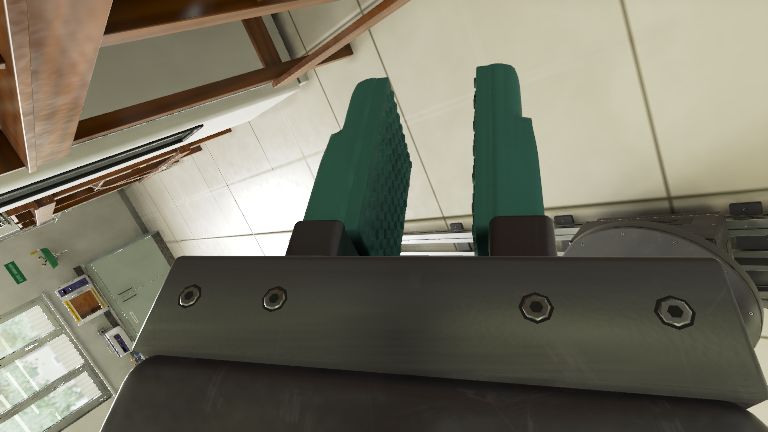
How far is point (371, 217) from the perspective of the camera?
0.308 ft

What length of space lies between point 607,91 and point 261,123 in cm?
182.5

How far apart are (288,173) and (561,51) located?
66.10 inches

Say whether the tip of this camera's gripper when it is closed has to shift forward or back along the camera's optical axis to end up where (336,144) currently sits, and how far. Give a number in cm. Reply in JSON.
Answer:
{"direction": "back", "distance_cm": 2.5}

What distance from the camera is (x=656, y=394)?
52 millimetres

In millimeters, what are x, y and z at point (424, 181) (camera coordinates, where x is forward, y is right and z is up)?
(1677, 166, 141)

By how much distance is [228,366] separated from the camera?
0.220 ft

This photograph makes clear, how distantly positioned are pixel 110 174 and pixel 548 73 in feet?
7.245

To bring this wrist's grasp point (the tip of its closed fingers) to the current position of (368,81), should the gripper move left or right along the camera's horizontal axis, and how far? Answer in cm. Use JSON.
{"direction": "left", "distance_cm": 2.2}

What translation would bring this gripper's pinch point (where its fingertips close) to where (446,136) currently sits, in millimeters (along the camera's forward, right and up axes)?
(1367, 211, 261)

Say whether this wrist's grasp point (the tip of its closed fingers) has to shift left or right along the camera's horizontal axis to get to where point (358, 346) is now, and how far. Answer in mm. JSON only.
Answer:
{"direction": "left", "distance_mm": 21}

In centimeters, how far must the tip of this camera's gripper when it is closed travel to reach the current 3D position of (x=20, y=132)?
87.1

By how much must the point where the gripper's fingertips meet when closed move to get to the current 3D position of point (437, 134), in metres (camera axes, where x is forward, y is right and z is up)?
(1.391, 0.181, 0.273)

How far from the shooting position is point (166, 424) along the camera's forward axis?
2.45 inches

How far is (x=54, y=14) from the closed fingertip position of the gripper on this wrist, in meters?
0.447

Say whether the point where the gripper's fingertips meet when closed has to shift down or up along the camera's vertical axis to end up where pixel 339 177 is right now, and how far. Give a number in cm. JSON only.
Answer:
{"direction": "down", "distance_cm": 2.0}

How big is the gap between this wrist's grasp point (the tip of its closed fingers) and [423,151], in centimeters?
150.0

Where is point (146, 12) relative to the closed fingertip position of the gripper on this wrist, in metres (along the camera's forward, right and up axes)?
(0.426, -0.338, 0.246)

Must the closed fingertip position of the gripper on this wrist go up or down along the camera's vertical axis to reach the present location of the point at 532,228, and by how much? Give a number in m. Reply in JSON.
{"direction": "down", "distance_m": 0.031}

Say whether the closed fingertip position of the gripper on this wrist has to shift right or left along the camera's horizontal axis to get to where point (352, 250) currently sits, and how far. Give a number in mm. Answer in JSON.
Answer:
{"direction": "left", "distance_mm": 24}
